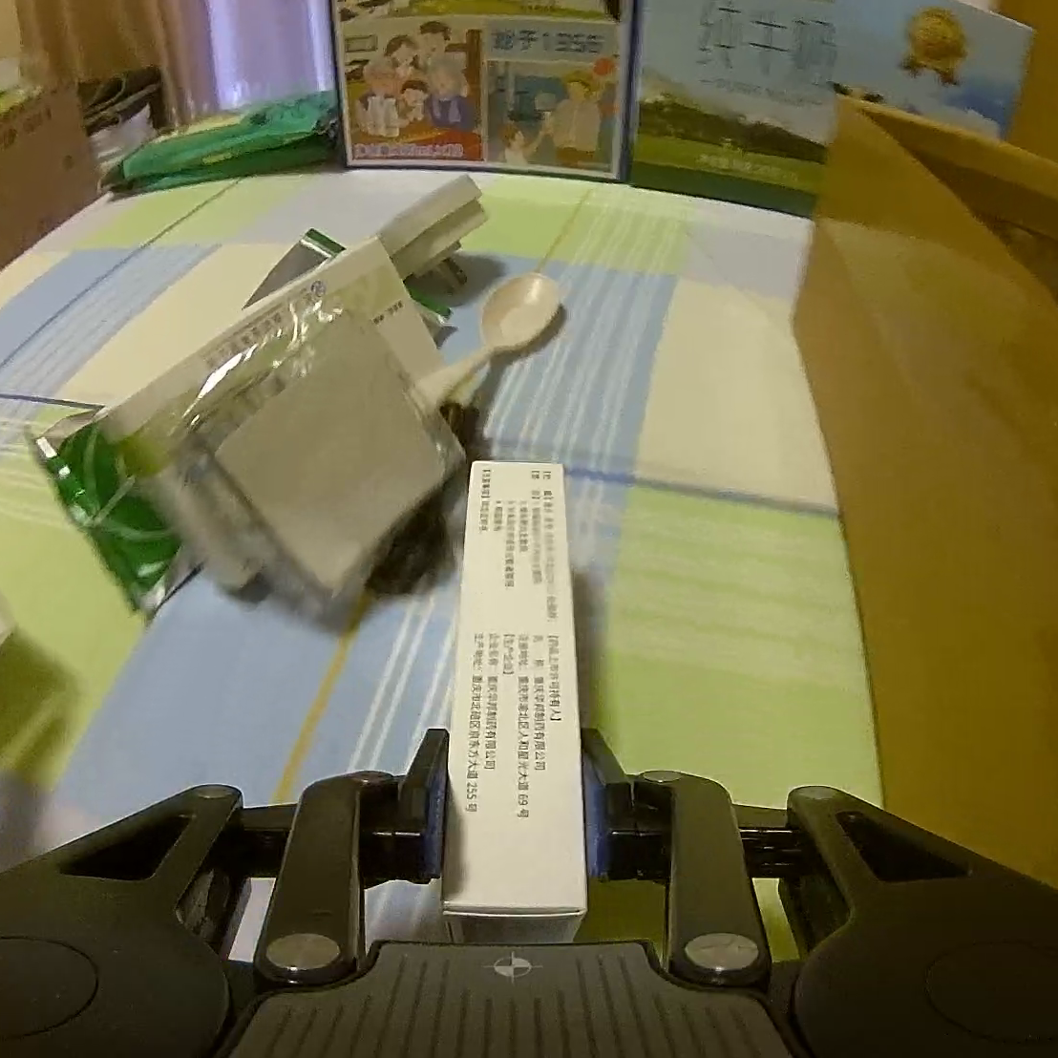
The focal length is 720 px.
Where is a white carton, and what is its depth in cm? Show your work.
Location: (518, 679)
Edges: (452, 700), (580, 700)
Apparent span = 580 − 452 = 128 px
Physical span ≈ 2.3 cm
Distance from the camera = focal length × physical span / apparent span = 720 × 2.3 / 128 = 12.9 cm
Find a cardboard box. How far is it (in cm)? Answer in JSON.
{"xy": [1039, 450], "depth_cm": 11.3}
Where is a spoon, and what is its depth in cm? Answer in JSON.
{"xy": [504, 326], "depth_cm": 32.6}
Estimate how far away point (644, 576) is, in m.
0.23
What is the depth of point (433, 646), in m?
0.21
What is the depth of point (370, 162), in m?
0.49
